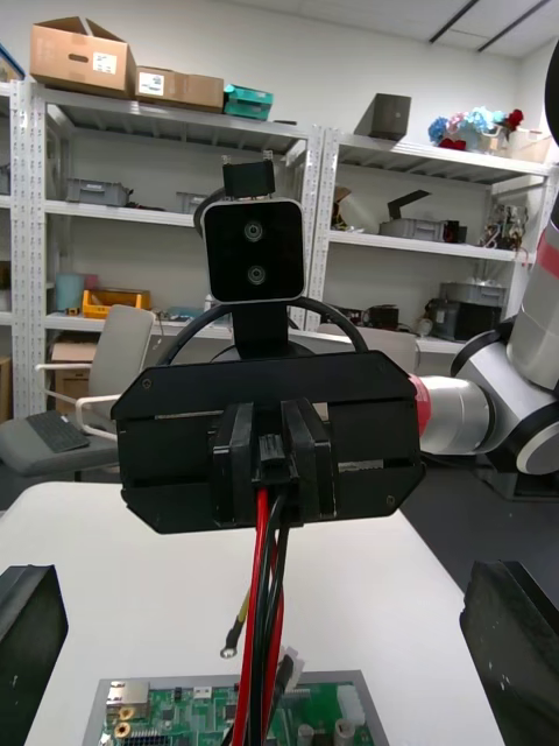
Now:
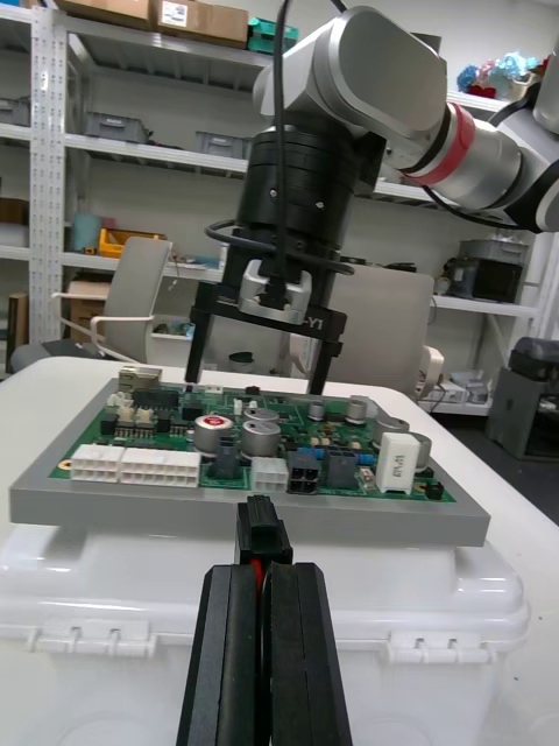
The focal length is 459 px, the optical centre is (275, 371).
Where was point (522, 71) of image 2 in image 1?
[489, 125]
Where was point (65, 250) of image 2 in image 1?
[48, 312]
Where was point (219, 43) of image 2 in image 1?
[196, 109]
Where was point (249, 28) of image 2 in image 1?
[225, 95]
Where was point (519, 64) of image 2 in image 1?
[487, 119]
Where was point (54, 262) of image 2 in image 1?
[37, 326]
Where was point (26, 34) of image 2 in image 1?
[5, 105]
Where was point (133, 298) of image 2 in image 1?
[118, 371]
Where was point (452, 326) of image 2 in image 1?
[437, 365]
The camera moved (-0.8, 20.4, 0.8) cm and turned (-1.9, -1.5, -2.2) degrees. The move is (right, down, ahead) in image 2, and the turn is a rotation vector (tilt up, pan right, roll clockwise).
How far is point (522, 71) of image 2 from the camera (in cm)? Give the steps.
Match in image 1: (489, 125)
Lens distortion: small
With the camera's turn undone = (489, 125) rotated by (1.9, 1.5, 2.2) degrees = (518, 111)
Parallax in y = 111 - 71 = 40 px
Pixels from centre = 111 - 371 = -260 px
Depth = (focal length * move down - pixels from centre * move ahead) / parallax = (459 * 20.4 - (-260) * 0.8) / 40 = (9363.6 - (-208)) / 40 = 9571.6 / 40 = 239.3 cm
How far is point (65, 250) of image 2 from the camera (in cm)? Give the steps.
Match in image 1: (48, 312)
Lens distortion: small
With the camera's turn undone = (48, 312) rotated by (1.9, 1.5, 2.2) degrees = (64, 289)
Parallax in y = 289 - 250 = 39 px
Pixels from centre = 289 - 371 = -82 px
Depth = (focal length * move down - pixels from centre * move ahead) / parallax = (459 * 20.4 - (-82) * 0.8) / 39 = (9363.6 - (-65.6)) / 39 = 9429.2 / 39 = 241.8 cm
